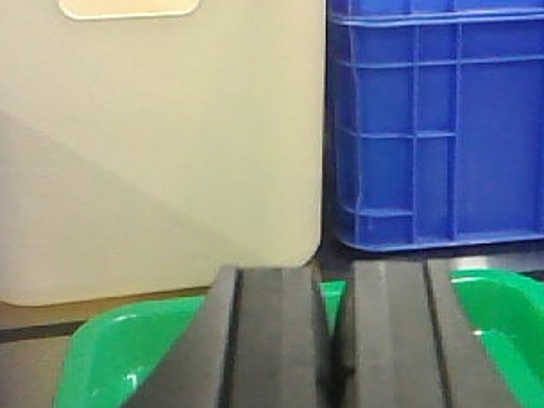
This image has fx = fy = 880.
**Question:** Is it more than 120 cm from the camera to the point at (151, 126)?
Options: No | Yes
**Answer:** No

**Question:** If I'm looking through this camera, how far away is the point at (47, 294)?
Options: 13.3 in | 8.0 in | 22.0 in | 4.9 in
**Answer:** 22.0 in

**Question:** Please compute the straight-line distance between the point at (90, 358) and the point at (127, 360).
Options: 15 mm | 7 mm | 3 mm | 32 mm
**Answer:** 32 mm

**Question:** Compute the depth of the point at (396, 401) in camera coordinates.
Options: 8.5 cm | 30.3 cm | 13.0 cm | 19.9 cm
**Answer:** 8.5 cm

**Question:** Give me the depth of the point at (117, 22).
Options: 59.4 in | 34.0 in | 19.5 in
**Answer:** 19.5 in

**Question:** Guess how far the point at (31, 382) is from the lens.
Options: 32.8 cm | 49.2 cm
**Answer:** 49.2 cm

